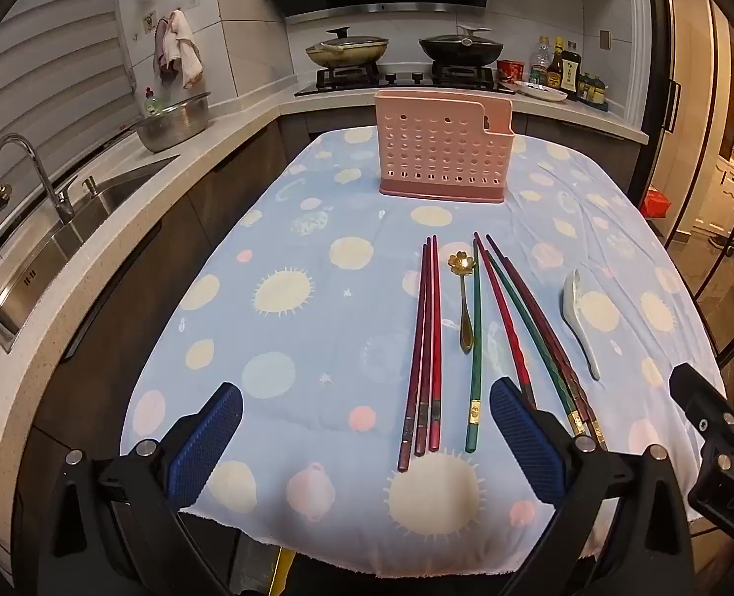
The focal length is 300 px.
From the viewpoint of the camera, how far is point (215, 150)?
0.549 meters

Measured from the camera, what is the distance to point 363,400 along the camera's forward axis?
220mm

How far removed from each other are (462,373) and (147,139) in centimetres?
95.3

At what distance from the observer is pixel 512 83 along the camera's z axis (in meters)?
0.942

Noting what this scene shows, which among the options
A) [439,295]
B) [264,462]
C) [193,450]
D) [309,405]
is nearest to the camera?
[193,450]

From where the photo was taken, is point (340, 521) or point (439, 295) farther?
point (439, 295)

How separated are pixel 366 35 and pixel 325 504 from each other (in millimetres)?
1562

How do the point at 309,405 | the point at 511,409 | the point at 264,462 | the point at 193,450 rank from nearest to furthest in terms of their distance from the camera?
the point at 193,450 → the point at 511,409 → the point at 264,462 → the point at 309,405

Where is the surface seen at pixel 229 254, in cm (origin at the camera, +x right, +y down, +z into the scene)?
(-17.4, -5.4, 35.4)

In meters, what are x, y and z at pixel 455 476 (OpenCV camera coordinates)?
(0.060, 0.121, 0.174)

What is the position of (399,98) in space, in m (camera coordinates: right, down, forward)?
(0.040, -0.242, 0.309)

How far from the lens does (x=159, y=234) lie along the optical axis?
43.5cm

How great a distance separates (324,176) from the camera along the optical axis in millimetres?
474

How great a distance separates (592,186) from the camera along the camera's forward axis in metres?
0.434

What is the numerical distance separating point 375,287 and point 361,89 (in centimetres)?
84.0

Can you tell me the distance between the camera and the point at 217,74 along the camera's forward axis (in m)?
0.708

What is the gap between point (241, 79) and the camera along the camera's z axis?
0.769 meters

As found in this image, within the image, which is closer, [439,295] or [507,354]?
[507,354]

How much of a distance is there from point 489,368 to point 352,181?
0.353 meters

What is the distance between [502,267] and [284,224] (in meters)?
0.277

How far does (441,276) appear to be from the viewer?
302 mm

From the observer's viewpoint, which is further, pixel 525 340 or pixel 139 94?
pixel 139 94

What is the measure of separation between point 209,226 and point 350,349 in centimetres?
51.6
